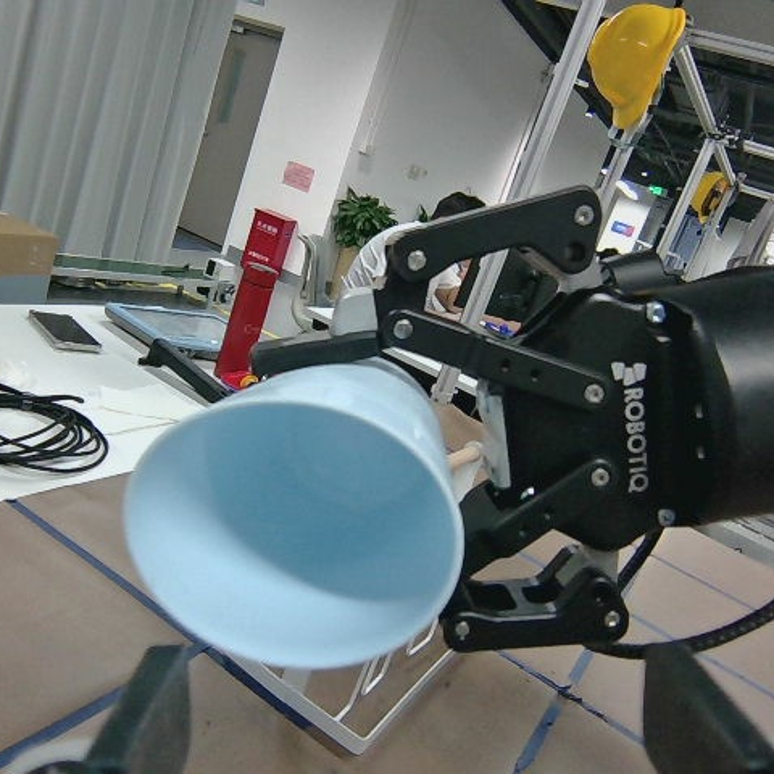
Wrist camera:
the cup at (300,531) position wrt fingertips ... Left 0.03 meters / up 0.01 meters / forward 0.06 meters.
